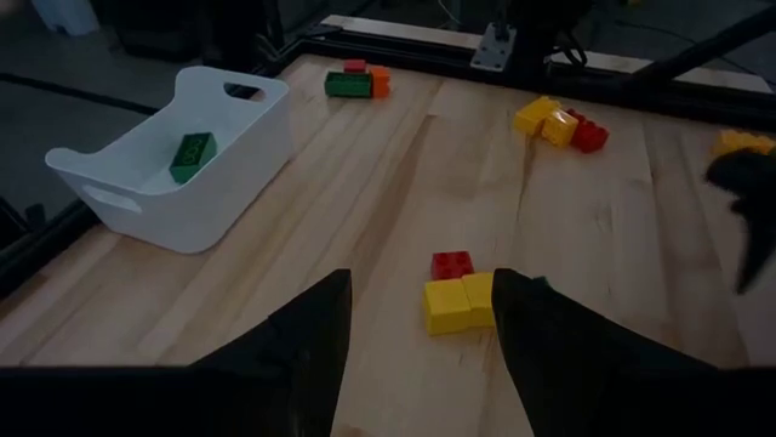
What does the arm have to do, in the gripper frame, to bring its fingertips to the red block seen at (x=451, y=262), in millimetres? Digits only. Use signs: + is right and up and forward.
[40, -90, 203]
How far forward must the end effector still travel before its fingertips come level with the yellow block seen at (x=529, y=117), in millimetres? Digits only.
417
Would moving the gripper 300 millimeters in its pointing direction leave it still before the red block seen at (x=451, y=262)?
no
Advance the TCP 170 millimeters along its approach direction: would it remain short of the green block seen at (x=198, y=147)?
yes
